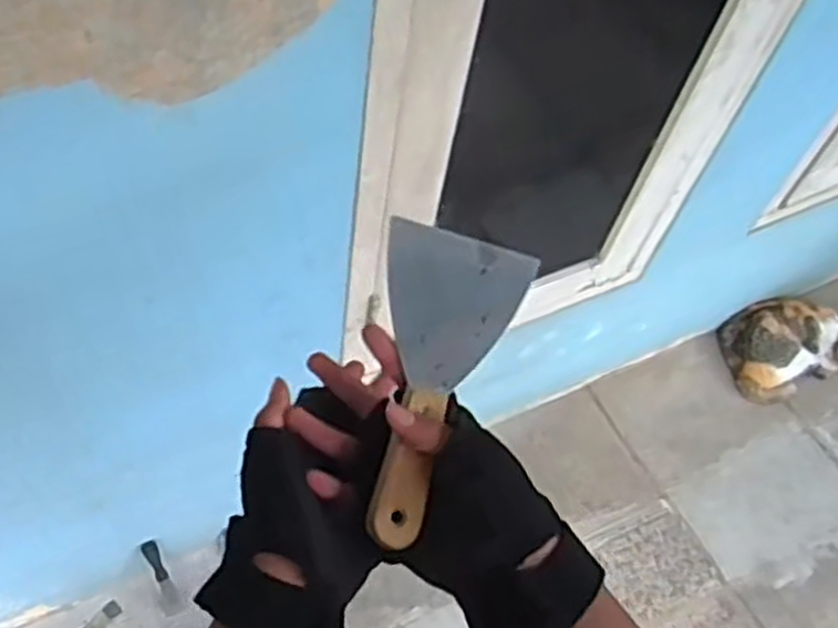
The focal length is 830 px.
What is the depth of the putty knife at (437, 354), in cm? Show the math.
Edge pixels: (481, 241), (385, 553)
True size across the line of sight ≈ 19.3 cm
Apparent size = sqrt((481 - 385)^2 + (553 - 241)^2) = 326 px
Depth = focal length * true size / apparent size = 830 * 19.3 / 326 = 49.1 cm
